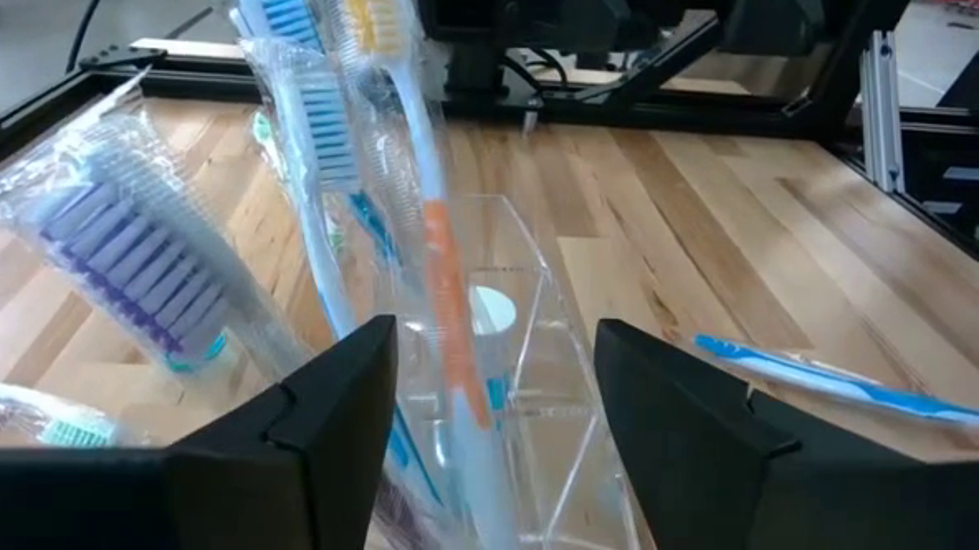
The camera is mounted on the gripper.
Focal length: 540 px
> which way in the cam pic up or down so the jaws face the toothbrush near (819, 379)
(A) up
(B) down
(B) down
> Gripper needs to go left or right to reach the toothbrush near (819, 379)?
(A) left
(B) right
(B) right
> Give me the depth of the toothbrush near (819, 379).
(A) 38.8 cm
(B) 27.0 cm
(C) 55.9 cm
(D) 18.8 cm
(B) 27.0 cm
